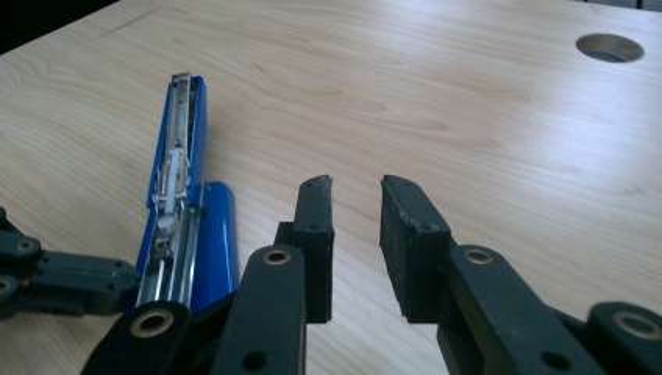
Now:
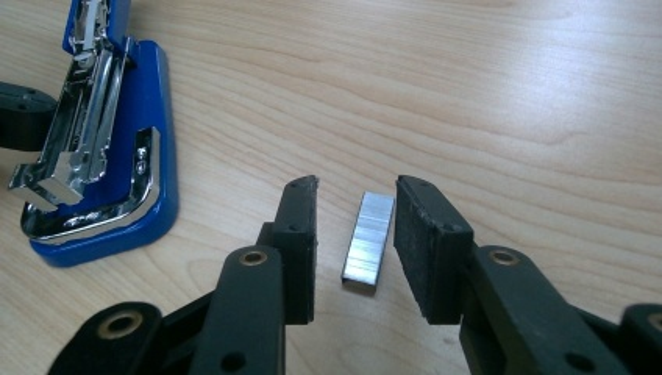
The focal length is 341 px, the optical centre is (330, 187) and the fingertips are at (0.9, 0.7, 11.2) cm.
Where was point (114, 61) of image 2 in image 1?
[190, 214]
